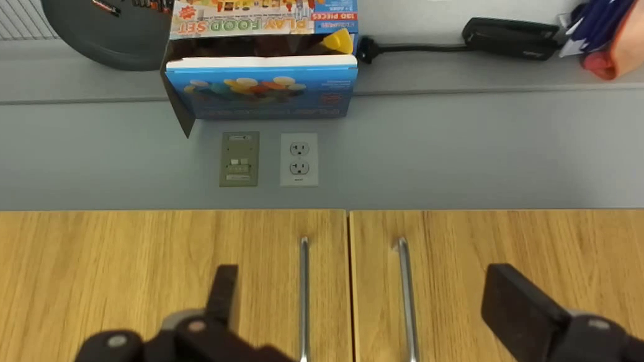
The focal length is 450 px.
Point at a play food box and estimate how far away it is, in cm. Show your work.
Position in the image: (261, 61)
Endpoints: (162, 67), (357, 67)
Size in the image = 357 - 162 = 195 px
Actual size ≈ 28.5 cm
Distance from the camera = focal length * actual size / size in the image = 450 * 28.5 / 195 = 65.8 cm
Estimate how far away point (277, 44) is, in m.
0.69
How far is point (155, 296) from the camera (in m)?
0.39
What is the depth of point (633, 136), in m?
0.83
